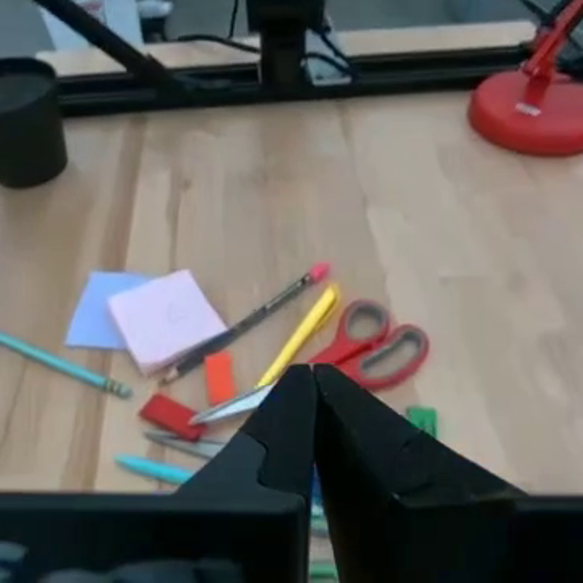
For the TCP to aim directly at the red block eraser near (164, 412), the required in-plane correction is 8.0 cm left and 15.8 cm down.
To be level with the orange block eraser near (217, 361), the gripper must still advance 26.9 cm.
Measured sideways from the fingers, the position of the teal pen near (85, 374) is 14.6 cm left.
The forward distance from the fingertips along the tool axis to the teal pen near (85, 374) is 26.3 cm.
Measured left/right from the fingertips, the orange block eraser near (217, 361) sits 4.3 cm left.
